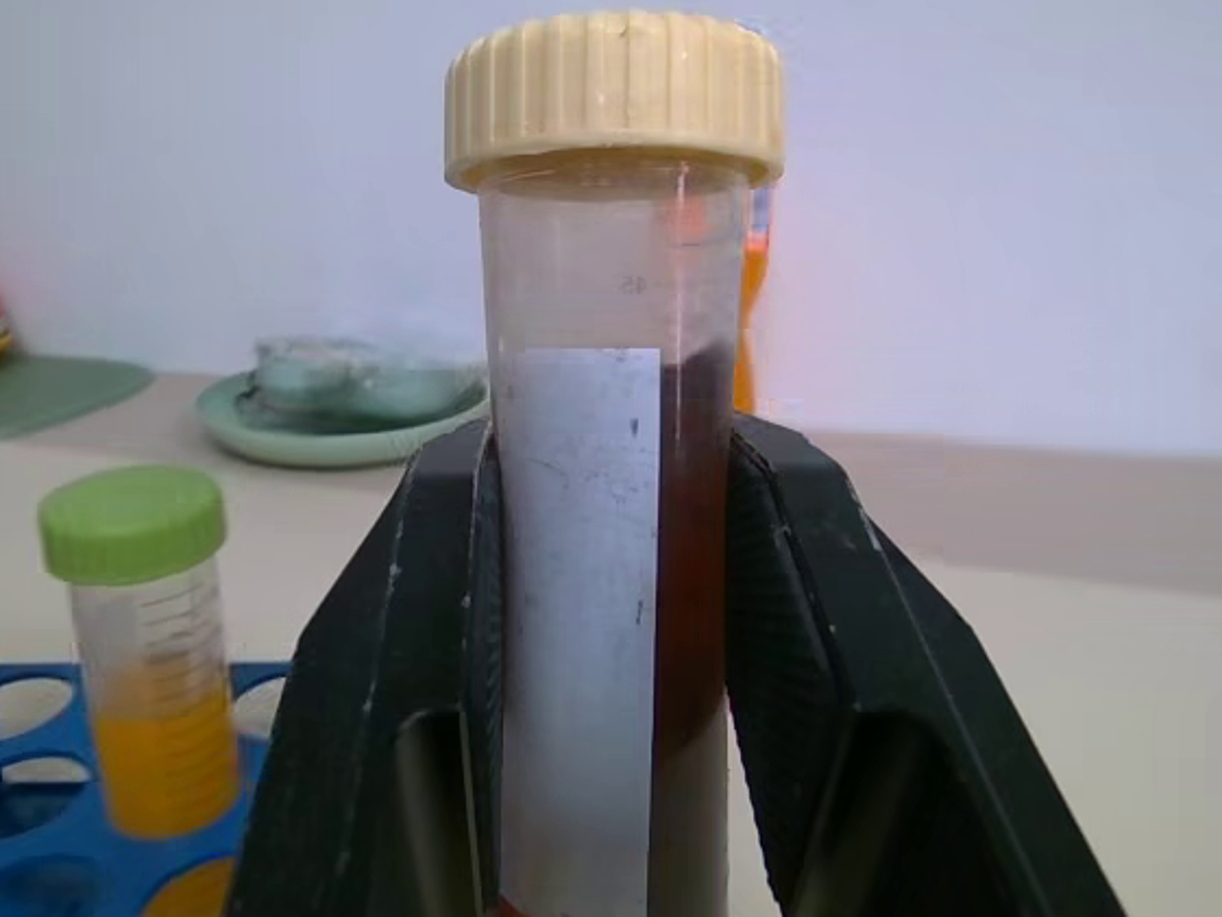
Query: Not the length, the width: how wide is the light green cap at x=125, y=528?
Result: 1.3 inches
